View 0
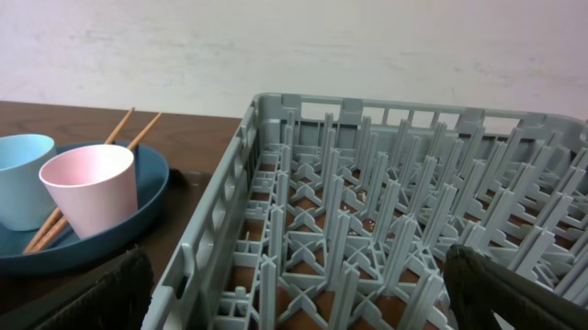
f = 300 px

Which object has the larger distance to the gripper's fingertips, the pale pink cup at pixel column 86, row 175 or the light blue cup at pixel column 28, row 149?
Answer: light blue cup
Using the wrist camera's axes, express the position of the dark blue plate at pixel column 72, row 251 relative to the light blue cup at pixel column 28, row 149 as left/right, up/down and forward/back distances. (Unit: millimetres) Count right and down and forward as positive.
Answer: [94, 89, -64]
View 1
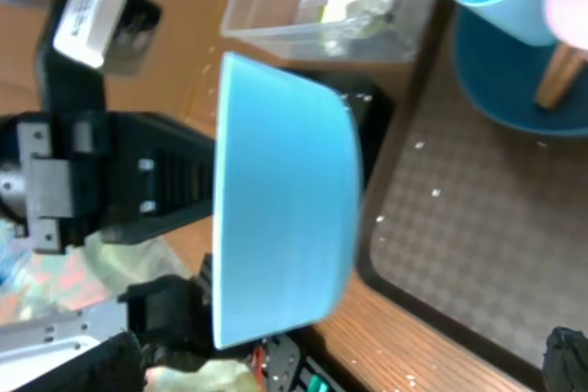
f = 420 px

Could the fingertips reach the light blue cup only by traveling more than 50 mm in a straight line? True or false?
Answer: True.
